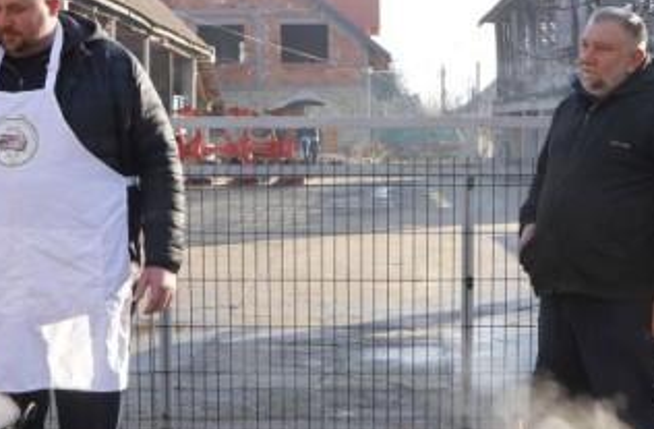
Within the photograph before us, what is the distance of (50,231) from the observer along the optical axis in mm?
3612

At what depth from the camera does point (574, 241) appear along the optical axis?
4.03 metres

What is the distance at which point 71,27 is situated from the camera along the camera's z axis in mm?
3783

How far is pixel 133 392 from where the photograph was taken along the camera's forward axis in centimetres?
698

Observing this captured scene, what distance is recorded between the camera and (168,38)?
25685mm

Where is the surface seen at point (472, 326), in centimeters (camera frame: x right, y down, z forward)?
(79, 60, 599)

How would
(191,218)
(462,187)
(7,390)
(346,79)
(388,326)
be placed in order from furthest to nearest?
(346,79), (388,326), (191,218), (462,187), (7,390)

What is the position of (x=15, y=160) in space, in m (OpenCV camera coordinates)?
(-1.00, -0.17, 3.61)

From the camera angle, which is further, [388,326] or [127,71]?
[388,326]

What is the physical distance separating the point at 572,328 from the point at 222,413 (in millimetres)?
3112

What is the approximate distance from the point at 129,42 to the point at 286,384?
18.0m

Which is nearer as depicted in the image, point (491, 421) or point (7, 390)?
point (7, 390)

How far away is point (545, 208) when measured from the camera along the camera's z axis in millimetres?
4200

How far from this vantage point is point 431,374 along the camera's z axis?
309 inches

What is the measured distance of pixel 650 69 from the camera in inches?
161

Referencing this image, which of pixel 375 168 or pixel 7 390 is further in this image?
pixel 375 168

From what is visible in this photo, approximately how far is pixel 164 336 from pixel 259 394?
4.69 feet

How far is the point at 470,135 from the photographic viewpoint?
343 inches

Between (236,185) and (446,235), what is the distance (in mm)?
1629

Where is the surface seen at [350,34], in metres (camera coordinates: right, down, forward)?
(0.92, -6.89, 42.76)

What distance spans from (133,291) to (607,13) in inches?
76.7

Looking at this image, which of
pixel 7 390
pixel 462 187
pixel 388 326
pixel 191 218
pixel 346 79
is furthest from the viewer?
pixel 346 79

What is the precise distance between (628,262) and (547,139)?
681mm
